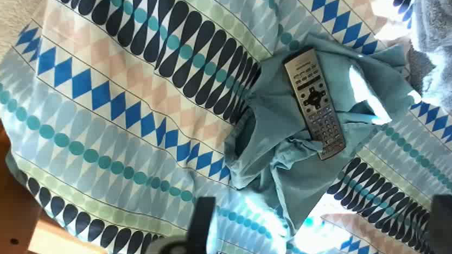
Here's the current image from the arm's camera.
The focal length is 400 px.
**Question:** camera to the zigzag bedspread seen at [118, 117] distance pls
I need it in centimeters.
**Answer:** around 50.9 centimetres

**Question:** camera to the crumpled teal cloth seen at [305, 182] distance pls
I need it in centimeters.
**Answer:** around 67.1 centimetres

**Question:** camera to the remote control seen at [316, 103] distance pls
I need it in centimeters.
**Answer:** around 62.3 centimetres

**Question:** Give me the longest visible dimension of the remote control seen at [316, 103]. I need it in centimeters.
**Answer:** around 18.1 centimetres

